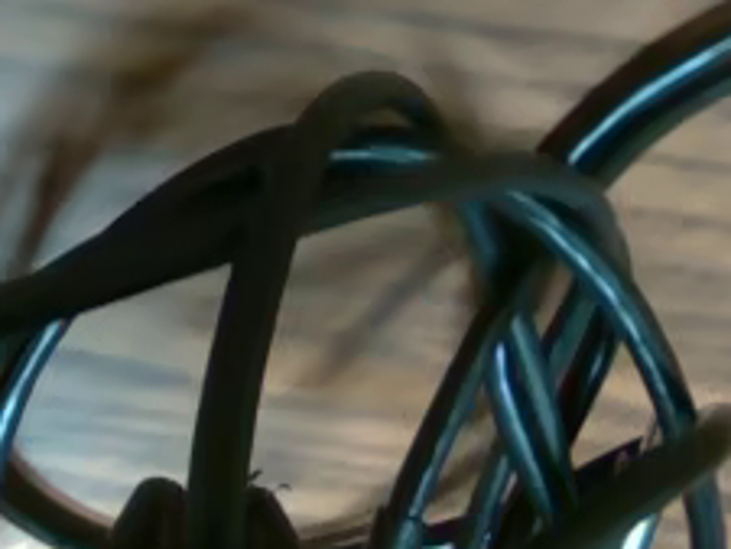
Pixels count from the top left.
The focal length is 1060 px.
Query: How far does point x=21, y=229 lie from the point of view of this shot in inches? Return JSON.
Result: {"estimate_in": 5.2}
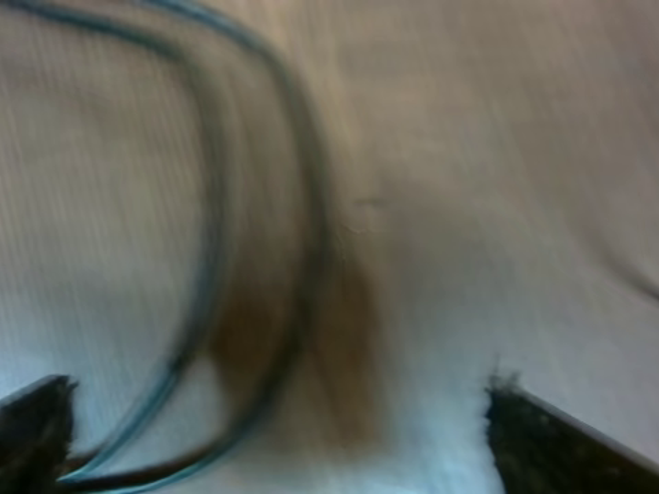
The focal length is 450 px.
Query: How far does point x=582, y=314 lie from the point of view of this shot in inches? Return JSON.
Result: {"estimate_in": 6.2}
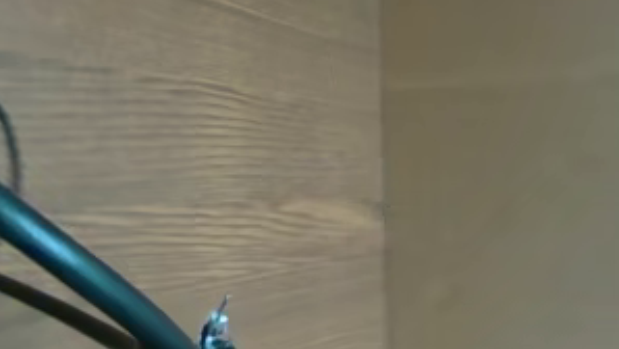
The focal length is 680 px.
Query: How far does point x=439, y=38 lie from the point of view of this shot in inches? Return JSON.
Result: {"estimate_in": 36.9}
